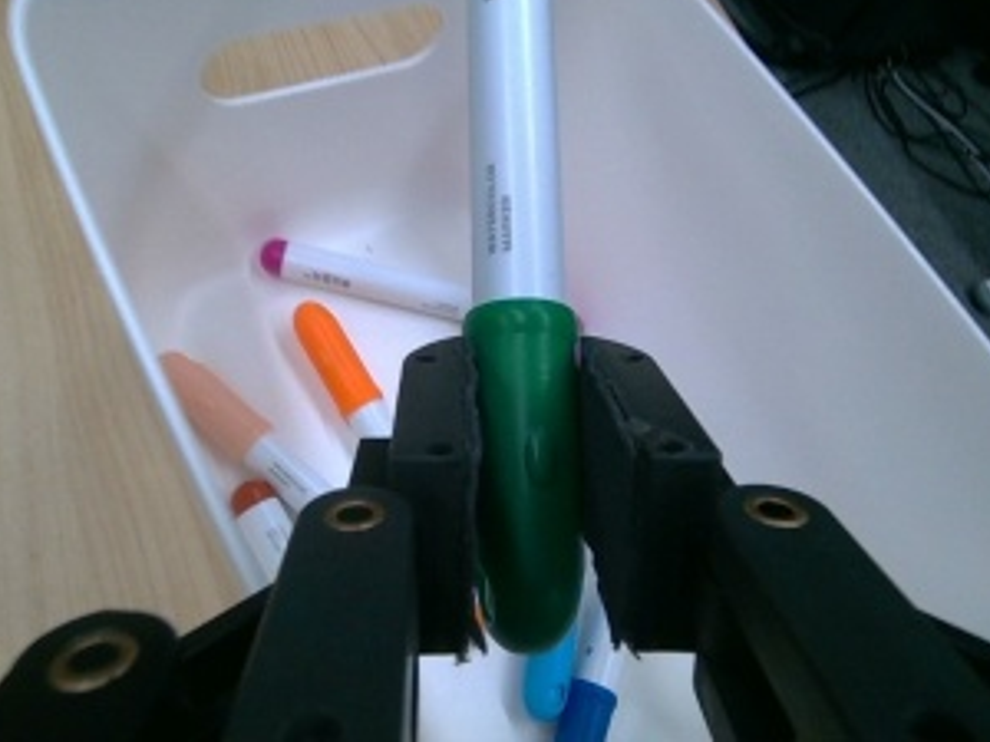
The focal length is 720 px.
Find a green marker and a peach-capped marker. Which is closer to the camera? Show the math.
Green marker: pixel (519, 321), depth ≈ 10.1 cm
Peach-capped marker: pixel (235, 430), depth ≈ 25.5 cm
Compare the depths: 10.1 < 25.5
Answer: green marker
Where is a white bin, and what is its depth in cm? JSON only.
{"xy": [744, 268], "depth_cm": 23.7}
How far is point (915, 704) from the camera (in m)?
0.049
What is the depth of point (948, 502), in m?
0.204
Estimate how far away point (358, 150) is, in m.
0.276
